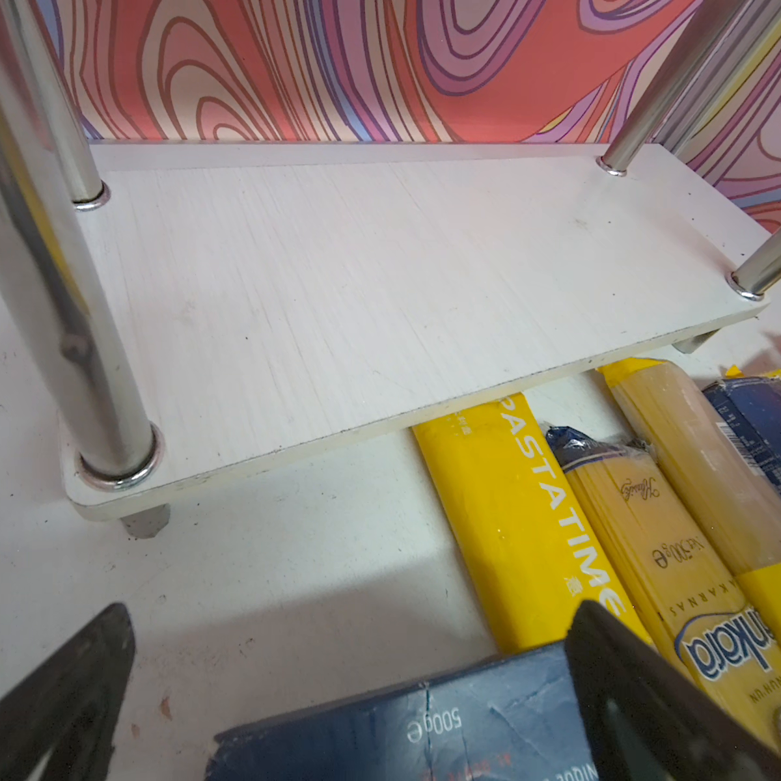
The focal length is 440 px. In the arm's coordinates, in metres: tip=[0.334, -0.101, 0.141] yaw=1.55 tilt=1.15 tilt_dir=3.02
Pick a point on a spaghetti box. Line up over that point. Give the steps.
Spaghetti box: pixel (489, 720)
Spot straight below the gripper: (282, 698)
Offset right in the picture ≈ 0.060 m
Offset up in the picture ≈ -0.011 m
Picture right, in the arm's axes = (cos(yaw), sin(yaw)) = (cos(1.55), sin(1.55)) = (0.021, 1.000)
Picture up, in the arm's axes = (-sin(yaw), cos(yaw)) = (-1.000, 0.021)
Move = offset right × picture right + offset up × picture up = 0.060 × (0.021, 1.000) + (-0.011) × (-1.000, 0.021) = (0.012, 0.060) m
Goal = tip + move = (0.334, -0.101) + (0.012, 0.060) = (0.346, -0.041) m
Distance to move = √(0.012² + 0.060²) = 0.061 m
Lined up before the move (within 0.02 m)? 0.061 ≥ 0.02, so no
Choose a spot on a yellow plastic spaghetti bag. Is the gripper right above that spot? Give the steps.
Yellow plastic spaghetti bag: pixel (528, 543)
Spot straight below the gripper: (282, 698)
Offset right in the picture ≈ 0.121 m
Offset up in the picture ≈ 0.062 m
Picture right, in the arm's axes = (cos(yaw), sin(yaw)) = (cos(1.55), sin(1.55)) = (0.021, 1.000)
Picture up, in the arm's axes = (-sin(yaw), cos(yaw)) = (-1.000, 0.021)
Move = offset right × picture right + offset up × picture up = 0.121 × (0.021, 1.000) + 0.062 × (-1.000, 0.021) = (-0.059, 0.122) m
Goal = tip + move = (0.334, -0.101) + (-0.059, 0.122) = (0.275, 0.021) m
Distance to move = √((-0.059)² + 0.122²) = 0.136 m
Lined up (within 0.02 m)? 0.136 ≥ 0.02, so no
